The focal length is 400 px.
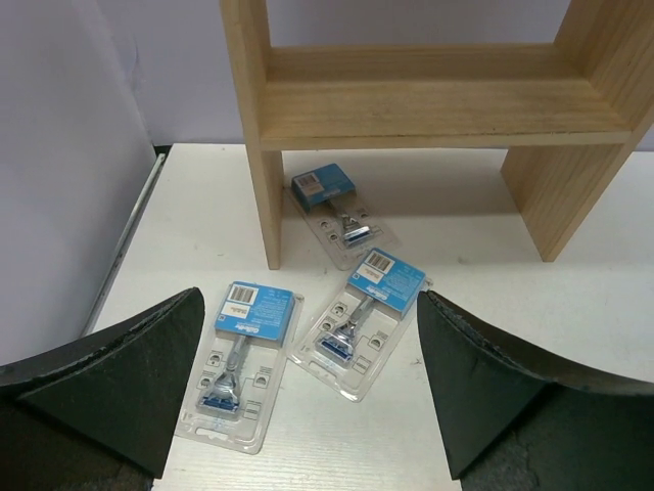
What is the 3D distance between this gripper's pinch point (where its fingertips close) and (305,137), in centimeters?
27.6

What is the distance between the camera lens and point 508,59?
1.607ft

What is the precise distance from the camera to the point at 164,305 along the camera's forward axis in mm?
122

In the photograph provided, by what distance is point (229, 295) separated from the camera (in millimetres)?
505

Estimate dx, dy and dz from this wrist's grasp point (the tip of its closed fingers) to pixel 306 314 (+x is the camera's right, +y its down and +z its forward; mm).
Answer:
(-19, 65, 362)

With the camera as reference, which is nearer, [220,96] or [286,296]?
[286,296]

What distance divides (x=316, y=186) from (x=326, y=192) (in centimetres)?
2.2

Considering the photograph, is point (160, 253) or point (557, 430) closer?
point (557, 430)

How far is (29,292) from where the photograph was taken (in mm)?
450

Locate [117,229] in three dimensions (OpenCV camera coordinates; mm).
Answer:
(-328, -32, 630)

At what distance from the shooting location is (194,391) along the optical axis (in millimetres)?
445

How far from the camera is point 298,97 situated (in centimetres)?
43.9

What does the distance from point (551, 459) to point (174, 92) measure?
730mm

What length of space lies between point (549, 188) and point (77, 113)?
2.100 feet

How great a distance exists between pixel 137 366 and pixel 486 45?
0.568m

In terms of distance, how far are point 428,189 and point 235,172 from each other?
32.5cm

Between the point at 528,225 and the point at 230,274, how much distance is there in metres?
0.444

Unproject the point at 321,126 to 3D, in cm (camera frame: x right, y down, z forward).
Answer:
(-0.3, -12.5, 40.5)

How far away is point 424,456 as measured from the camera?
40.6 cm

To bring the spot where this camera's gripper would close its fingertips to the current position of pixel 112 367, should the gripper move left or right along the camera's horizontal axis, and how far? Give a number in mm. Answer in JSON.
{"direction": "left", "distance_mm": 41}

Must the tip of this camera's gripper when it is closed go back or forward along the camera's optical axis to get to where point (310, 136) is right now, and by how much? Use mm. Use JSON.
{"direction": "forward", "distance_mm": 245}

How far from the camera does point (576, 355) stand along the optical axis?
47.3 cm

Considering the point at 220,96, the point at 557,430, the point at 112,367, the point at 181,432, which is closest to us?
the point at 557,430

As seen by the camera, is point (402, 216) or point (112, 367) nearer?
point (112, 367)

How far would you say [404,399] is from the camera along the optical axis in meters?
0.443

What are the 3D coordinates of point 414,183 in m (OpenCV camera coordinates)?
(0.148, -0.110, 0.664)

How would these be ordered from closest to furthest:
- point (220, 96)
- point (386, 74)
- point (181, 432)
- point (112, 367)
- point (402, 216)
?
point (112, 367), point (181, 432), point (386, 74), point (402, 216), point (220, 96)
